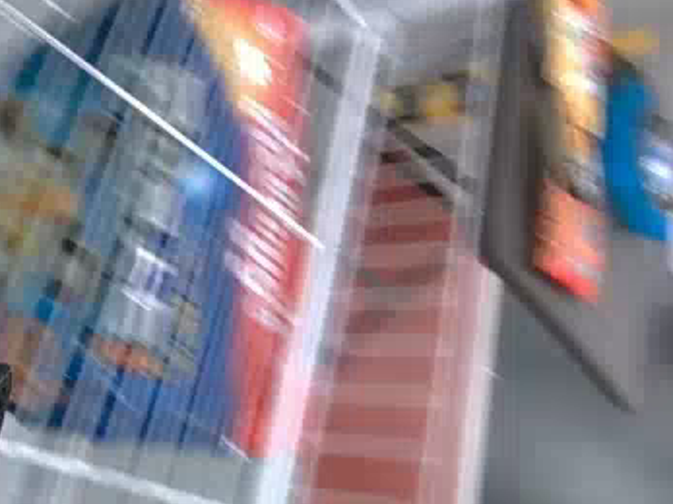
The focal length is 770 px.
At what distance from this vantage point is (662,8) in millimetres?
1779

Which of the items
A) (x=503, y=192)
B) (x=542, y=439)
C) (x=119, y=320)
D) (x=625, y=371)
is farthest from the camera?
(x=542, y=439)

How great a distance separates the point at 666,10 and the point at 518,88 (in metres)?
0.79

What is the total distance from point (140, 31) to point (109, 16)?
0.106 ft

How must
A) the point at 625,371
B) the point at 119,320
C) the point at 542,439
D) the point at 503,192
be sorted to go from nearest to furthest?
the point at 119,320, the point at 503,192, the point at 625,371, the point at 542,439

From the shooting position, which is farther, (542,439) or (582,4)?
(542,439)

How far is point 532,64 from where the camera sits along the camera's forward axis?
1274 millimetres

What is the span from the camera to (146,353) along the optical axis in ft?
1.35

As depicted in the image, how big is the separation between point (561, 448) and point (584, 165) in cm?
218.3

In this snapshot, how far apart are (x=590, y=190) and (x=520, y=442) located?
1.79 metres

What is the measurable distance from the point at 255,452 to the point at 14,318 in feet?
0.50

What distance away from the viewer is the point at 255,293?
0.44 m

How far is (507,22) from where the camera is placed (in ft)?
4.11

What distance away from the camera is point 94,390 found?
40.7cm

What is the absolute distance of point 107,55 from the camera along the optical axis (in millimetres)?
440

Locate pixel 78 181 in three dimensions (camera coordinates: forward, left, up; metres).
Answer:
(0.433, 0.148, 0.041)

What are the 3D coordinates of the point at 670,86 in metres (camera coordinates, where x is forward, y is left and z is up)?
(1.831, -0.804, 0.402)

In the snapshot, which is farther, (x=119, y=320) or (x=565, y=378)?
(x=565, y=378)

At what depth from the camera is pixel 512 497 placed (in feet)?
9.26

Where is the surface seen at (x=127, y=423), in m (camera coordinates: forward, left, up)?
(0.410, 0.111, -0.090)

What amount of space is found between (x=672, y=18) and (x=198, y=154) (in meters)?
1.68

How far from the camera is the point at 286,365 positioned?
447mm

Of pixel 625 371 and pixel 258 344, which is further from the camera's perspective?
pixel 625 371
